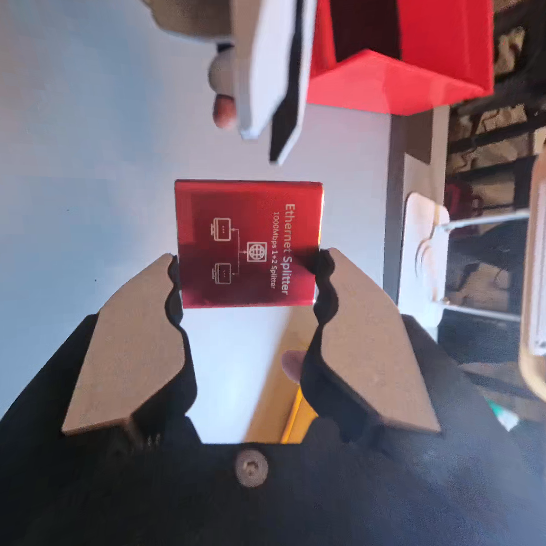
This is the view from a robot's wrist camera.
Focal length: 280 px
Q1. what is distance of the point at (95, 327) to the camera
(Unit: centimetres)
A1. 8.0 cm, roughly.

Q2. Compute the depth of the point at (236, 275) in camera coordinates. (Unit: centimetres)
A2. It's roughly 12.6 cm from the lens.

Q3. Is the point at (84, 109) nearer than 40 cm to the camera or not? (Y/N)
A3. Y

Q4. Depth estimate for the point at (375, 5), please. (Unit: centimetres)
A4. About 28.4 cm.

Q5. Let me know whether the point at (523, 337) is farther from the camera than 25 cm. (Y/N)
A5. Y

